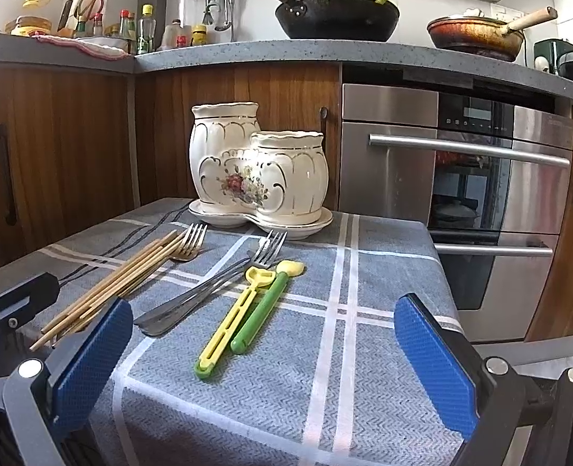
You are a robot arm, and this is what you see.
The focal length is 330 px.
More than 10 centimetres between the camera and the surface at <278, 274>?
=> yes
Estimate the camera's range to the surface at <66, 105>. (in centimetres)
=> 45.5 centimetres
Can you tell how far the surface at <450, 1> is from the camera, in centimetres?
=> 90.8 centimetres
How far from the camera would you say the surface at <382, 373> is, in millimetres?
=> 174 millimetres
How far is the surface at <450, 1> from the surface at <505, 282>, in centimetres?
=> 103.6 centimetres
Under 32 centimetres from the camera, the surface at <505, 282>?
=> no
